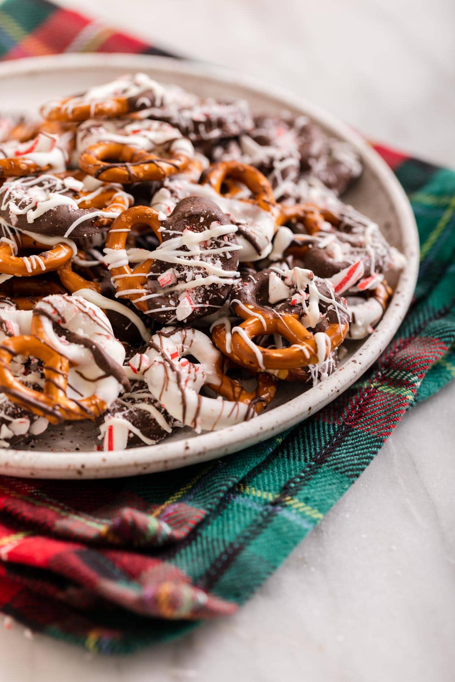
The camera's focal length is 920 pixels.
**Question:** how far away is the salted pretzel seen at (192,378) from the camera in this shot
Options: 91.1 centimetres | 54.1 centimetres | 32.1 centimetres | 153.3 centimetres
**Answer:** 32.1 centimetres

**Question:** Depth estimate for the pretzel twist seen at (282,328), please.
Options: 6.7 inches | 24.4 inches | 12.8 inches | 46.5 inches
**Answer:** 12.8 inches

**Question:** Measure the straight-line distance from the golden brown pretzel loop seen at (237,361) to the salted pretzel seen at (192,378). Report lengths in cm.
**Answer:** 1.7 centimetres

